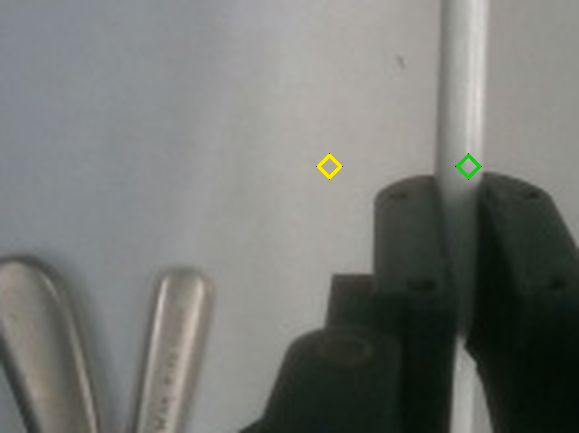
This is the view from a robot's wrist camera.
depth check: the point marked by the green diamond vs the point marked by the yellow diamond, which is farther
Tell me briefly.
the point marked by the yellow diamond
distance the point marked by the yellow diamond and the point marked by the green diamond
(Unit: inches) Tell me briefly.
Around 3.7 inches.
